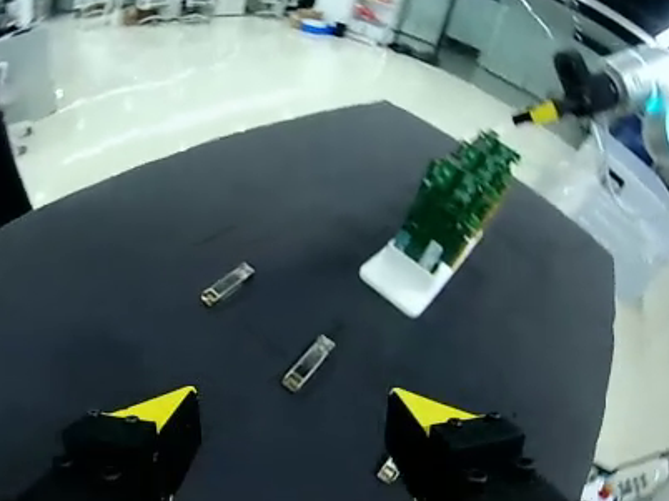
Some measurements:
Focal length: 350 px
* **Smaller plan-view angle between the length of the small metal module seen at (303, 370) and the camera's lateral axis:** 57°
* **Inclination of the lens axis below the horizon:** 42°
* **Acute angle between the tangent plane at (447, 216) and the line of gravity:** 0°
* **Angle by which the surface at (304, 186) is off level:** 0°
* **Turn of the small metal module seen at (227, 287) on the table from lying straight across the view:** 55°
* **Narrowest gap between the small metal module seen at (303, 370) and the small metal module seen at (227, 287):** 8.9 cm
